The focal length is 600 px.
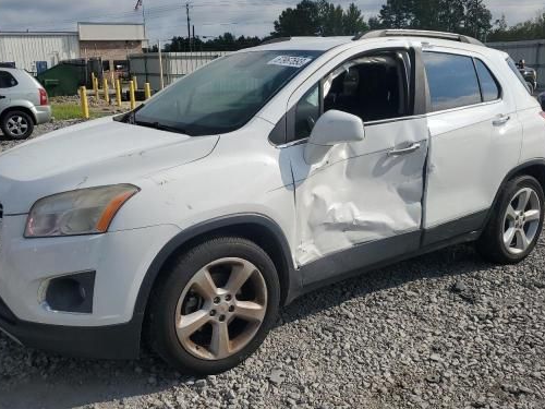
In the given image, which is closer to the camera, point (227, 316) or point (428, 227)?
point (227, 316)

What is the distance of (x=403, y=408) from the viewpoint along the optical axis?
3.03 meters

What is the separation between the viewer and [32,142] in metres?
3.76

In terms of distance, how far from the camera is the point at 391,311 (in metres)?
4.10

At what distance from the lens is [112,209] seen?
2792mm

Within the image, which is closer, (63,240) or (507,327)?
(63,240)

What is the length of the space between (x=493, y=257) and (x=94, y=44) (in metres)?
64.9

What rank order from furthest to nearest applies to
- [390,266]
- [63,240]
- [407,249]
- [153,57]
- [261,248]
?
[153,57] → [390,266] → [407,249] → [261,248] → [63,240]

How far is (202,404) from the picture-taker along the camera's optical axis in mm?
3039

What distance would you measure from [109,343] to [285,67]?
1956mm

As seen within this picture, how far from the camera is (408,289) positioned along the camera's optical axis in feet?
14.7

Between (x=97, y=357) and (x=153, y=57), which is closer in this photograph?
(x=97, y=357)

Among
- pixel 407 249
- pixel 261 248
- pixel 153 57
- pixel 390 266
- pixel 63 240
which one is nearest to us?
pixel 63 240

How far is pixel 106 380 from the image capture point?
3.25 metres

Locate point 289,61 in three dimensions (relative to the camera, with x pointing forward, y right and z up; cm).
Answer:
(379, 11, 90)

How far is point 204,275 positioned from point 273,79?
1331 millimetres

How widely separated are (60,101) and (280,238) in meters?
27.4

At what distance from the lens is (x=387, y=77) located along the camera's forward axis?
401 cm

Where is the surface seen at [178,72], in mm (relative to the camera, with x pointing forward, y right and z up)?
(31174, -4897, 6843)

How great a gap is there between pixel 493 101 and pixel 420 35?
0.80m

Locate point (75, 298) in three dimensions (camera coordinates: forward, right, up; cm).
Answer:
(286, -95, -45)

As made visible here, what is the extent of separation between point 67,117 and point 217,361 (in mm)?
17473

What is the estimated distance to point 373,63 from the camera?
3960mm
